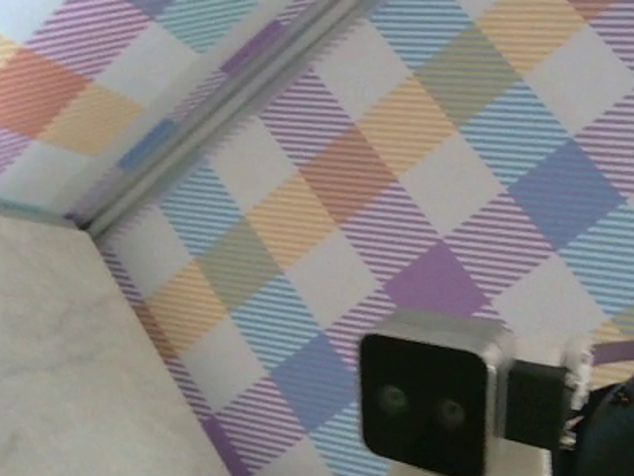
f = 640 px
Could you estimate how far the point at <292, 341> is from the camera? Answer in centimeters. 75.8
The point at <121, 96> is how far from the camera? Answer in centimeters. 70.7
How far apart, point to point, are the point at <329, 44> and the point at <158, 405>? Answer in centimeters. 46.3
